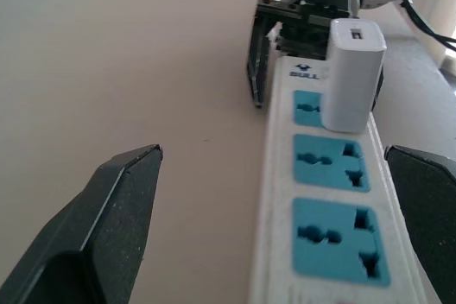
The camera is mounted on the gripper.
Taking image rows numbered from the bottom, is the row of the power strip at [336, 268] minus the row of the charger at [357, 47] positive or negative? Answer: negative
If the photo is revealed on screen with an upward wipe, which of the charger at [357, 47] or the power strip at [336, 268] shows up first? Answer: the power strip
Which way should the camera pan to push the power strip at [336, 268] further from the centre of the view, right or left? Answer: left
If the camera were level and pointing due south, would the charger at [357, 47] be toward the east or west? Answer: west
